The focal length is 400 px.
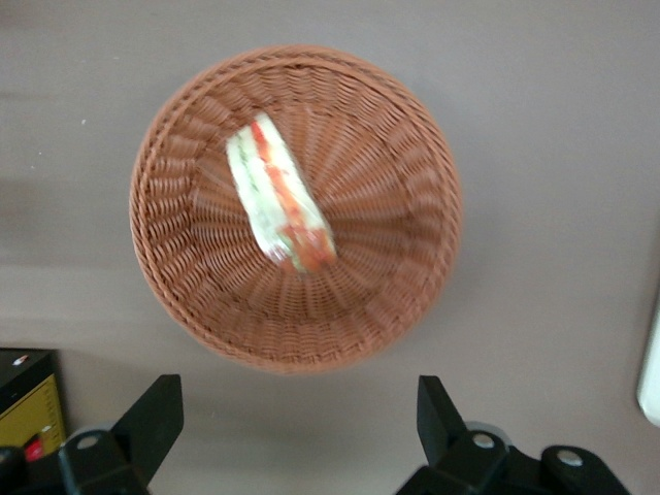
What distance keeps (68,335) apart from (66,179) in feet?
0.572

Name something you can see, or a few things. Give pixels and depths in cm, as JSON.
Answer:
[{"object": "basket", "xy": [407, 258], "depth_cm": 39.6}, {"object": "sandwich", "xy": [281, 196], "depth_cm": 29.7}]

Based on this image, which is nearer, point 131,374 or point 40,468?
point 40,468

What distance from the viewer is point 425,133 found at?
33.4 cm

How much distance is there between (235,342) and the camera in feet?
1.276

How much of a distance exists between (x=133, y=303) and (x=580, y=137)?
0.490 m

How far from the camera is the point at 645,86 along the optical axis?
0.374m

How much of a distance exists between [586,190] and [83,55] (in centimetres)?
50.4

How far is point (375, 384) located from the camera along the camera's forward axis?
0.456 m

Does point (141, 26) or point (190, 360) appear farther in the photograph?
point (190, 360)

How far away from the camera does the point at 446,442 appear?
0.112 metres

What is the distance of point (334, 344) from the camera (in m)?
0.399

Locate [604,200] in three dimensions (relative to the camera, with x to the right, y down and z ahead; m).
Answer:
(0.275, -0.053, 0.401)

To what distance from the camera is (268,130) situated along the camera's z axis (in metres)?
0.345

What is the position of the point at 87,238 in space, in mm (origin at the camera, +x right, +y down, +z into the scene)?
(-258, -15, 417)

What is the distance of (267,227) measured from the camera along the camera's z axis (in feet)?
0.928

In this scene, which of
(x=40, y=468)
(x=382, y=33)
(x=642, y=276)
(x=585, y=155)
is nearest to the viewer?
(x=40, y=468)

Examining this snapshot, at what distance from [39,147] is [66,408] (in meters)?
0.299
